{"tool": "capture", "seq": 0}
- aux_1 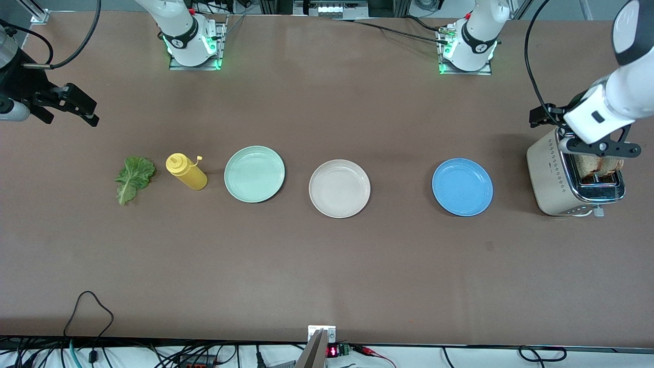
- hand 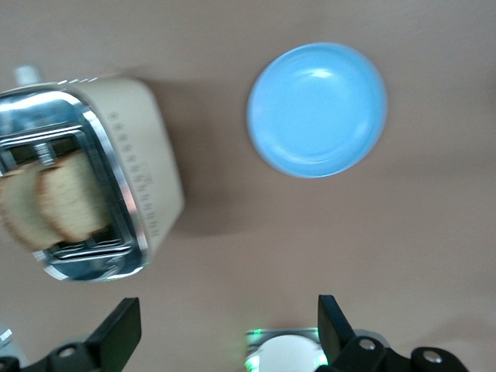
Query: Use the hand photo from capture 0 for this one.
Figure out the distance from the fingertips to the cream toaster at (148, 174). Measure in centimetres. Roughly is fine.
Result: 28
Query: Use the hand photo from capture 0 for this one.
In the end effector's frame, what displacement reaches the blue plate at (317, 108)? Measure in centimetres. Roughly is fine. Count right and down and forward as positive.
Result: [+11, -16, +31]
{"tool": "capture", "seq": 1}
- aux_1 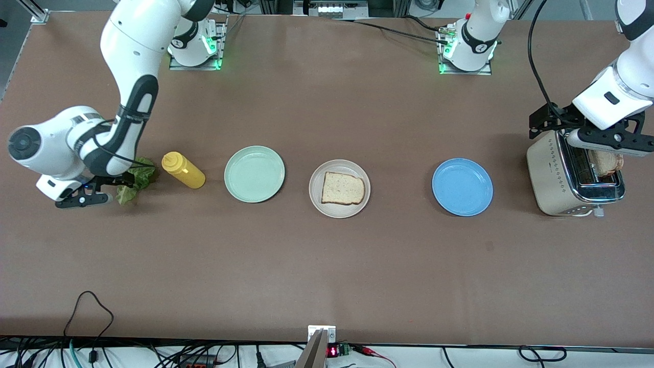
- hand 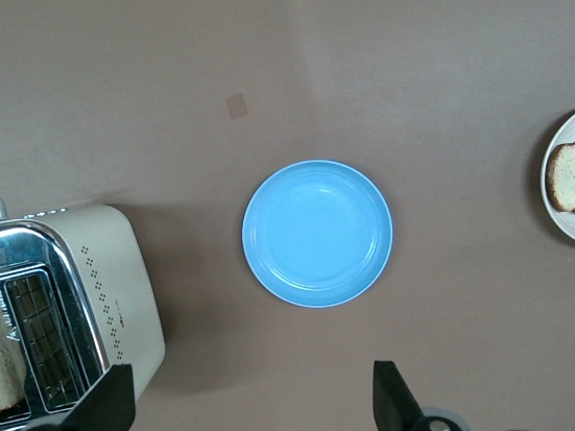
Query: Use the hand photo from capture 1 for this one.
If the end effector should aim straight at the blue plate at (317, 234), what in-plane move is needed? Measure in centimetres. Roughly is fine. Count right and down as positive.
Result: [+6, -1]
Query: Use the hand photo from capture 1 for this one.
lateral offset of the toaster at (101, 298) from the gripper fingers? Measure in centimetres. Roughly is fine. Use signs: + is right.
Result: -18
